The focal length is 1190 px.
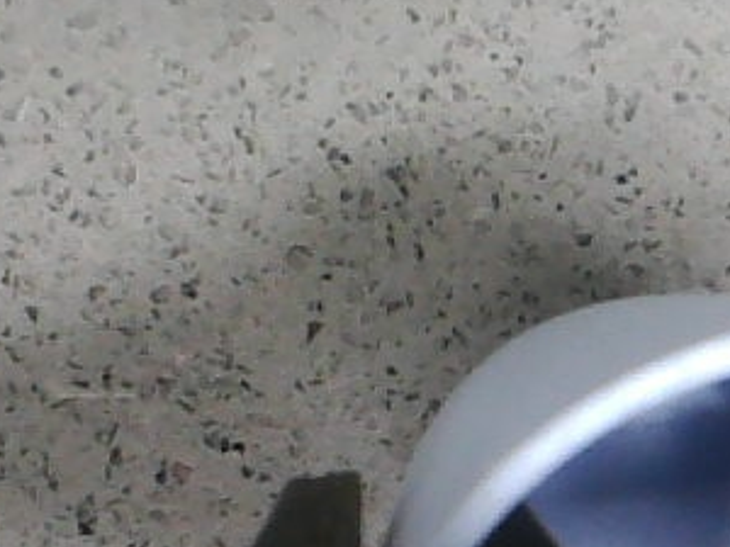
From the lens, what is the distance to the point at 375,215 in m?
0.19

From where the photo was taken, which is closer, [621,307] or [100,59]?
[621,307]

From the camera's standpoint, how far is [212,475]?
187 mm

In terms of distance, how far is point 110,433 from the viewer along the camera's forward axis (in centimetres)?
18.5

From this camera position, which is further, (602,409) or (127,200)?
(127,200)

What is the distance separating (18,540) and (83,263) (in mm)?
43

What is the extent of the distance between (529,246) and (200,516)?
0.07 metres

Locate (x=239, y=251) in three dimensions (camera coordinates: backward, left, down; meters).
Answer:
(-0.190, 0.020, -0.003)

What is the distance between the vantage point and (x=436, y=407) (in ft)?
0.63

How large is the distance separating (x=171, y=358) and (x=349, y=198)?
0.04m

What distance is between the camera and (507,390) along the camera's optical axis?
13.2cm

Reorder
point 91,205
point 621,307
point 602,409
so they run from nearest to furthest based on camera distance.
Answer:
point 602,409
point 621,307
point 91,205

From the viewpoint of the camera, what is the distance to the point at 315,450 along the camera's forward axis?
0.620 feet

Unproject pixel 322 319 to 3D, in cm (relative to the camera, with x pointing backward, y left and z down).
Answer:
(-19.1, 0.7, 0.7)

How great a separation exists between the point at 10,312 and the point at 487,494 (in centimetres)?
11.4

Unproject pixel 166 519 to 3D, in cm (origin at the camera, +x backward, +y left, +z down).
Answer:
(-18.5, 3.1, 3.8)

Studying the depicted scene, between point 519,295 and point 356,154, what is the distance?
0.04 m

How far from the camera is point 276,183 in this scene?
192mm

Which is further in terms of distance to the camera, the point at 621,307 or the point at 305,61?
the point at 305,61

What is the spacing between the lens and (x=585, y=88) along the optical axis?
200 mm

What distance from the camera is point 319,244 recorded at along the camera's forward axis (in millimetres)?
192

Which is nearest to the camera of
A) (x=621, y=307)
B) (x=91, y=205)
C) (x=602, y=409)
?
(x=602, y=409)

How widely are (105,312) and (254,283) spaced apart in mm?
23
